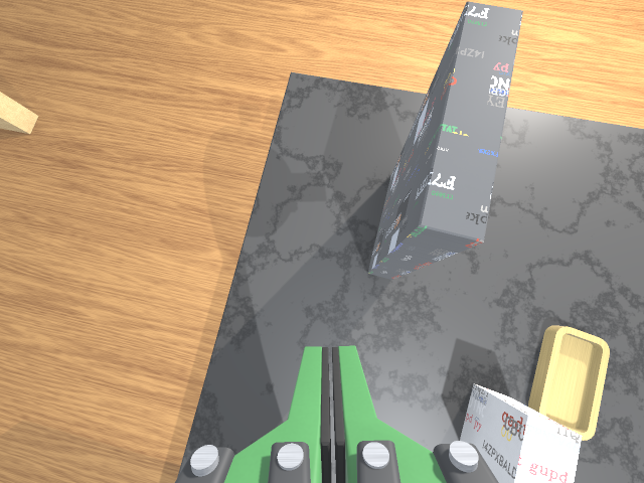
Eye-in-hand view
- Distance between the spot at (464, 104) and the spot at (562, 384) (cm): 30
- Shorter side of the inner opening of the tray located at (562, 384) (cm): 4
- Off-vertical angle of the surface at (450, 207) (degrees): 90
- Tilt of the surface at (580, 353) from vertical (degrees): 90
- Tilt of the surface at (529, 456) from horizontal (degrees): 0
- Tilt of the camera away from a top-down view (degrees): 12
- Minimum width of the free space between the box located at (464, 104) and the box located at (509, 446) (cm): 13
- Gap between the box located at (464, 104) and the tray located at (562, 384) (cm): 16
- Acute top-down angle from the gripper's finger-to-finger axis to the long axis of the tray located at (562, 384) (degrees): 68
